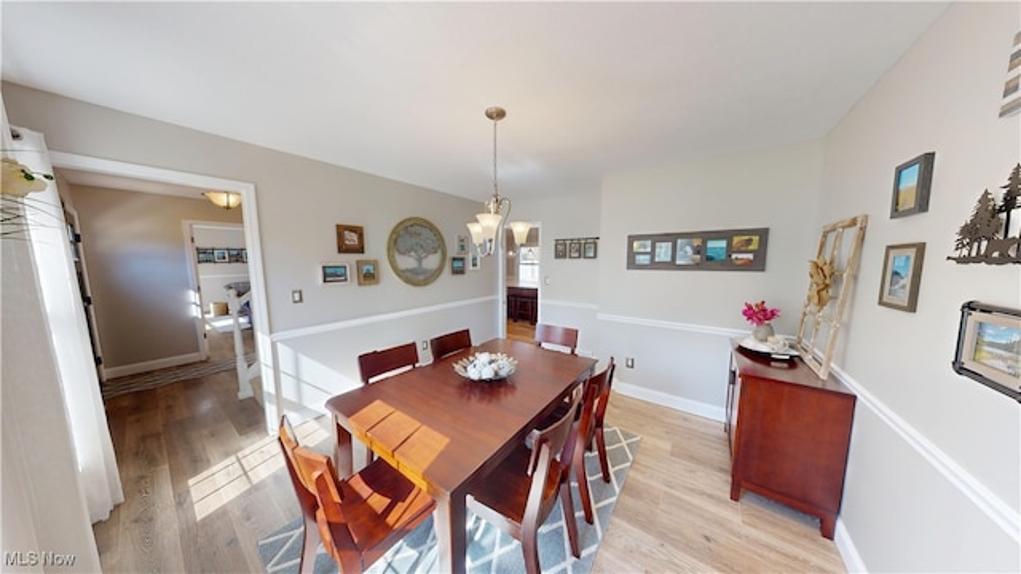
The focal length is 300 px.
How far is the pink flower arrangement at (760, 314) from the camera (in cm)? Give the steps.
Endpoints: (741, 313), (780, 313)
Real size ≈ 27.4 cm
Size in pixels = 780 - 741 = 39 px
Distance from the camera = focal length × real size / size in pixels = 300 × 27.4 / 39 = 210.8 cm
